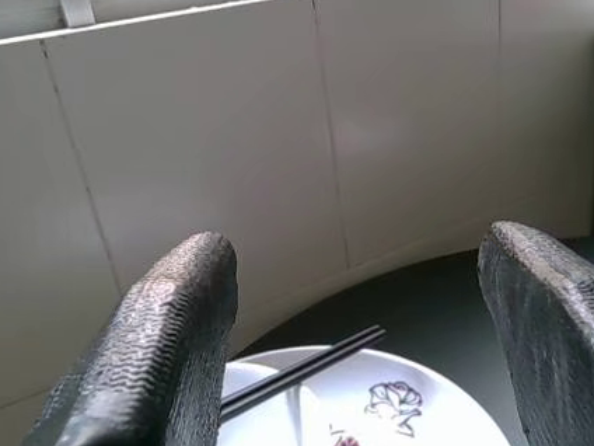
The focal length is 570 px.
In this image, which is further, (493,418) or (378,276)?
(378,276)

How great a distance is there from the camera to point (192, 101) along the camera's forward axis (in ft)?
1.327

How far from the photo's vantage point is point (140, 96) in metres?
0.387

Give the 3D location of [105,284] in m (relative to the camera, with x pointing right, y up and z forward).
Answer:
(-0.138, -0.044, 0.414)

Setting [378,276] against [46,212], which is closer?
[46,212]

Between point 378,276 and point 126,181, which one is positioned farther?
point 378,276

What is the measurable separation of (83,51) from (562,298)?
358 millimetres

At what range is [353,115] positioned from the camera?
0.470 meters

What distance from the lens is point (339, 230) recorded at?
49.5cm

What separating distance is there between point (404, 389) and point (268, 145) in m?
0.212

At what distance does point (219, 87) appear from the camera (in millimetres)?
411

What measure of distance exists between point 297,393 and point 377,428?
0.158 ft

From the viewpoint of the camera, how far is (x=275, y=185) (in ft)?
1.494

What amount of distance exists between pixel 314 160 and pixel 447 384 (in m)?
0.220

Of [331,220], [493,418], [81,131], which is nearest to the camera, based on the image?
[493,418]

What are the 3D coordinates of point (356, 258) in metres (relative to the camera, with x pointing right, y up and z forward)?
(0.054, -0.032, 0.511)

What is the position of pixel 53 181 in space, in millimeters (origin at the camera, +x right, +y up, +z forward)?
(-161, 28, 378)

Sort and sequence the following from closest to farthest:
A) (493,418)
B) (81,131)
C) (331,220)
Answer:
(493,418) < (81,131) < (331,220)

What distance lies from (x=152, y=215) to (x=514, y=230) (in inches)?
13.86

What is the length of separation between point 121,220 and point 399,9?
0.914 ft

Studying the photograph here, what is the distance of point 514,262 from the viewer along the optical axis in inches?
3.37

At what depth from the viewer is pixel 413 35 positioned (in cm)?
47.3

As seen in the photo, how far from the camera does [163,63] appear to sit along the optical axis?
38.8 centimetres
